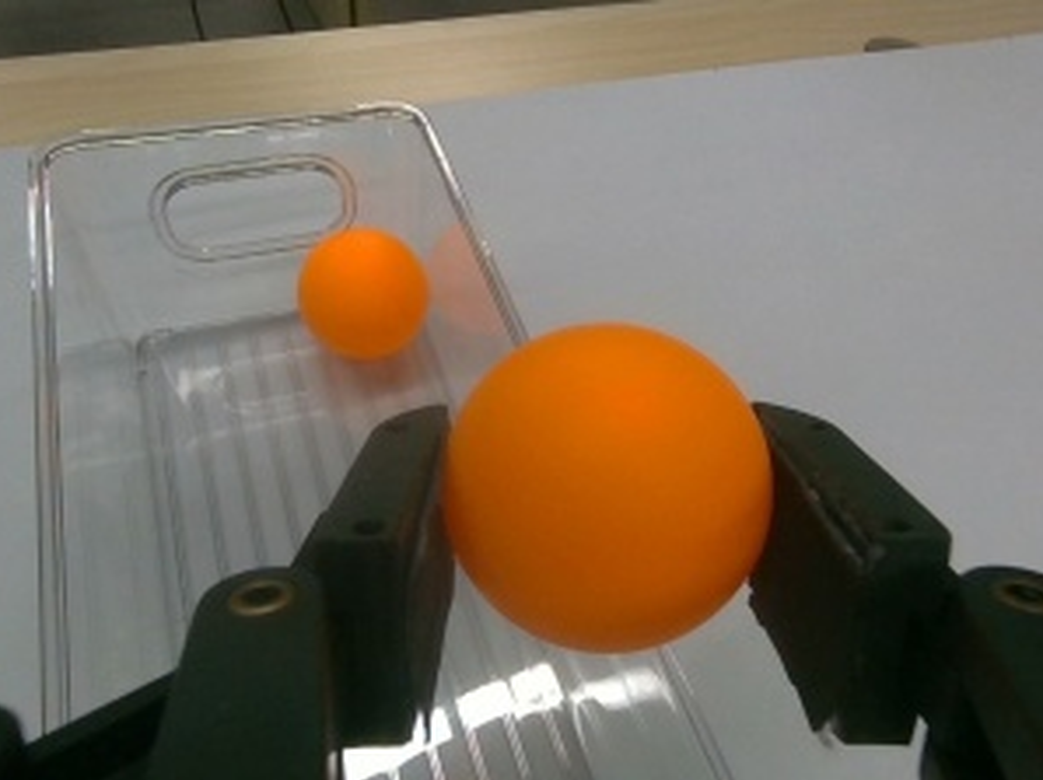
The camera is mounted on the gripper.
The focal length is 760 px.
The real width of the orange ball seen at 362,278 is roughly 0.04m.
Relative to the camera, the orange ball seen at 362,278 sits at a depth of 0.22m.
